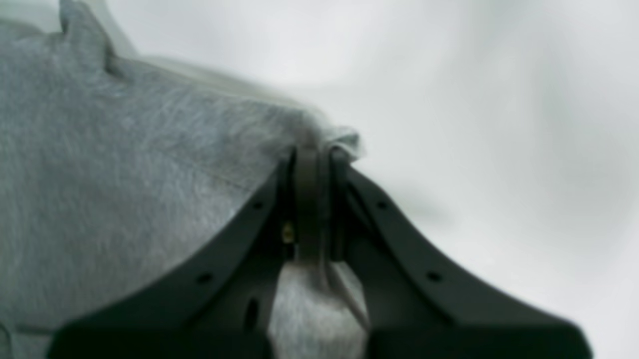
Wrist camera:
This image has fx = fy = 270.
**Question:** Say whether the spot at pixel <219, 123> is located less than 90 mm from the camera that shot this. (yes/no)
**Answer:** No.

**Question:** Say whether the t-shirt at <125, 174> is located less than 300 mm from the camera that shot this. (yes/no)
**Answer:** Yes.

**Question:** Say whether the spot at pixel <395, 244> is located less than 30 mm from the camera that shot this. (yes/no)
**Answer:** No.

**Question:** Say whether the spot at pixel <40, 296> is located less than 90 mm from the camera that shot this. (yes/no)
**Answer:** No.

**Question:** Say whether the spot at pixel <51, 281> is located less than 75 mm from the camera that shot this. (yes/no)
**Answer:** No.

